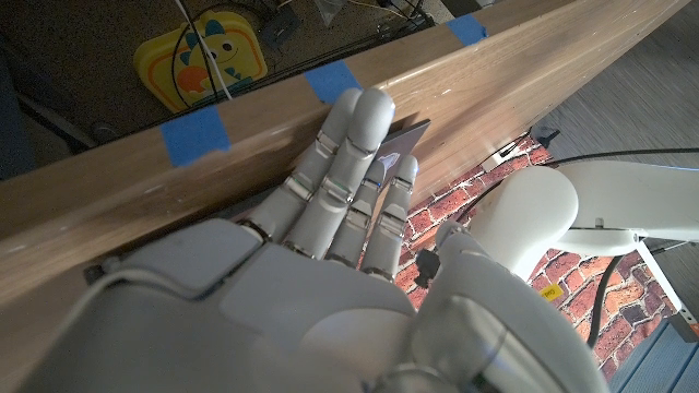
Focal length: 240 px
Can you tell how far the spot at pixel column 453, row 108 is from the camera? Use a full sentence.
The spot at pixel column 453, row 108 is at a depth of 8 inches.
Give me the depth of the spot at pixel column 66, row 114. Use a full sentence.
The camera sees the spot at pixel column 66, row 114 at a depth of 29 inches.
Less than 10 inches from the camera: is that where the spot at pixel column 80, row 35 is? Write 1 for yes and 0 for no.
0
Which is more close to camera, the spot at pixel column 64, row 170 or the spot at pixel column 497, row 248? Use a full sentence.
For the spot at pixel column 64, row 170 versus the spot at pixel column 497, row 248, closer to the camera is the spot at pixel column 64, row 170.
